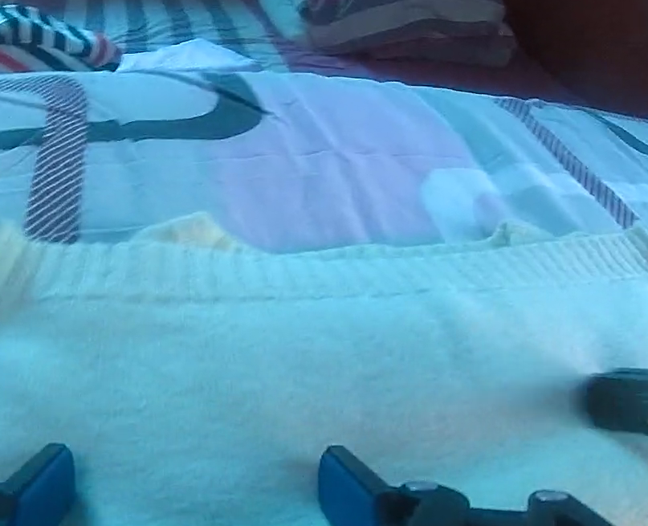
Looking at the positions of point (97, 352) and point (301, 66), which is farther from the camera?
point (301, 66)

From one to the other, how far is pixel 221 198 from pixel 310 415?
13.2 cm

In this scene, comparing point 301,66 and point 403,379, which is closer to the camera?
point 403,379

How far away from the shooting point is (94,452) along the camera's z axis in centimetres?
15.2

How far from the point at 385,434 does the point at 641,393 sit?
0.094m

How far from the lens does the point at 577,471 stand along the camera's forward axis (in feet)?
0.583

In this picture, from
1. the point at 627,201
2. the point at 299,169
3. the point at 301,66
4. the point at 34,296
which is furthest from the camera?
the point at 301,66

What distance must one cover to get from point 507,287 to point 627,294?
76mm

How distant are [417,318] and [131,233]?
12.5 cm

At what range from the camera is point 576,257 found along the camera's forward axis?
0.289 metres

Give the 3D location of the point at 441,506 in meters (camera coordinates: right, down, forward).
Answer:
(0.022, 0.042, 0.099)

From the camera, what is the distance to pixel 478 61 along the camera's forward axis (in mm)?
1309

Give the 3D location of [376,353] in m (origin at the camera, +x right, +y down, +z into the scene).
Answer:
(0.019, 0.031, 0.209)

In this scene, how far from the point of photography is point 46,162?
280 mm

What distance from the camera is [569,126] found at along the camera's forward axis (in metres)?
0.455

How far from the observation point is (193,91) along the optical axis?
363mm

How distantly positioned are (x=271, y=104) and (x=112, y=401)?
0.794ft

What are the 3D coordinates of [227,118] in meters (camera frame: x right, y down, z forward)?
(-0.054, -0.085, 0.341)

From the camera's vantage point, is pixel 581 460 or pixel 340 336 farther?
pixel 340 336

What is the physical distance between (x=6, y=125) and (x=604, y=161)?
0.410 metres

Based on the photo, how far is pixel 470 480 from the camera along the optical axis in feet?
0.544

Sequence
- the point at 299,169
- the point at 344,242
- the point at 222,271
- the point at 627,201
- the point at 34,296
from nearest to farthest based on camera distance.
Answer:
1. the point at 34,296
2. the point at 222,271
3. the point at 344,242
4. the point at 299,169
5. the point at 627,201

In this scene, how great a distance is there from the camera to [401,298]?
23.6 cm
